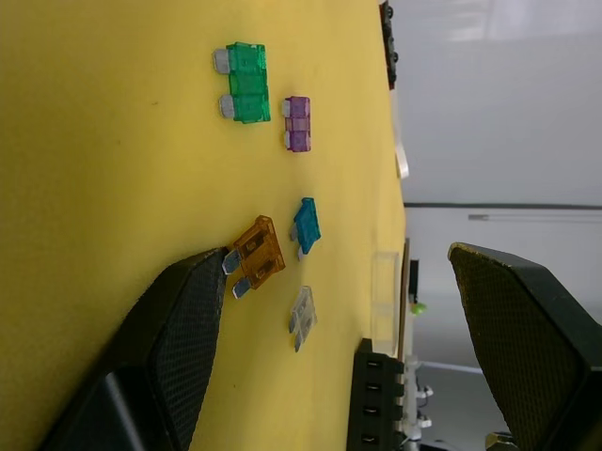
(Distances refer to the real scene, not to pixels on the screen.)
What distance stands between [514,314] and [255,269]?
0.066m

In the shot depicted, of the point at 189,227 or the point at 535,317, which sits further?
the point at 189,227

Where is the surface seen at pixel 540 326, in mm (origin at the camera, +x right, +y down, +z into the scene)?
(41, 17, 62)

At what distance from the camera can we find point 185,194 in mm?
85

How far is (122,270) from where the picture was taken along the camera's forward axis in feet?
0.220

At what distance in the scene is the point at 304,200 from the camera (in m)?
0.154

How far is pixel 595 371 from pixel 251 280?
0.078 meters

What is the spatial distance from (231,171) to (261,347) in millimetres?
55

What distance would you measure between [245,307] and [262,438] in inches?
1.70

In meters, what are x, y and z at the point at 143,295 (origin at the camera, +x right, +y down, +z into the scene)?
(-0.029, 0.013, 0.069)

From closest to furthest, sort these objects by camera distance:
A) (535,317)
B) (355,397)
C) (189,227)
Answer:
1. (535,317)
2. (189,227)
3. (355,397)

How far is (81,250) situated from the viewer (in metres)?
0.060

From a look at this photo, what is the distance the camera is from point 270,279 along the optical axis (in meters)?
0.123

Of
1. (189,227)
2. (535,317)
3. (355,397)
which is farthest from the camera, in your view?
(355,397)

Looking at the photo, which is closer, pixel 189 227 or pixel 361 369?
pixel 189 227

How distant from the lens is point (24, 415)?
2.09 inches

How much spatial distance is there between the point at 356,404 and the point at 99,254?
0.221 meters

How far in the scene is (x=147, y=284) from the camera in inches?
2.80

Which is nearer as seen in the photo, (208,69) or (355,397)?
(208,69)

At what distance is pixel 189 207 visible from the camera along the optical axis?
3.40 inches

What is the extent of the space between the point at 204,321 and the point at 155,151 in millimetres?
37

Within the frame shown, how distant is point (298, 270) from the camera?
6.04 inches

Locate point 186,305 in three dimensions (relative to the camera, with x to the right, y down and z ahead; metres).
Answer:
(-0.021, 0.015, 0.070)
